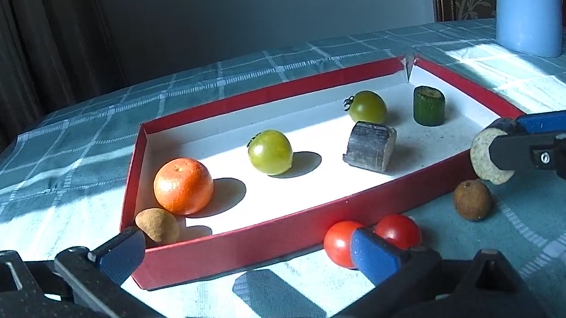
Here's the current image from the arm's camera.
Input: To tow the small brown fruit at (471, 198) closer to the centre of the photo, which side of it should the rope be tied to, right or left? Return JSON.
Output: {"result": "left"}
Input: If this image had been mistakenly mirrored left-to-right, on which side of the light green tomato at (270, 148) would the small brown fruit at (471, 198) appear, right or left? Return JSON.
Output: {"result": "left"}
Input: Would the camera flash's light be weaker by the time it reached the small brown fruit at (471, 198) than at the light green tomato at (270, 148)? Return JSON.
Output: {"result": "no"}
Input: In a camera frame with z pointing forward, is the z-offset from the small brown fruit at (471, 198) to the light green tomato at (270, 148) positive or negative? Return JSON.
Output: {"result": "positive"}
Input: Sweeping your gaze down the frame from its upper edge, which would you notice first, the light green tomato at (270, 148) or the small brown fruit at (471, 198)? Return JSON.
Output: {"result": "the light green tomato"}
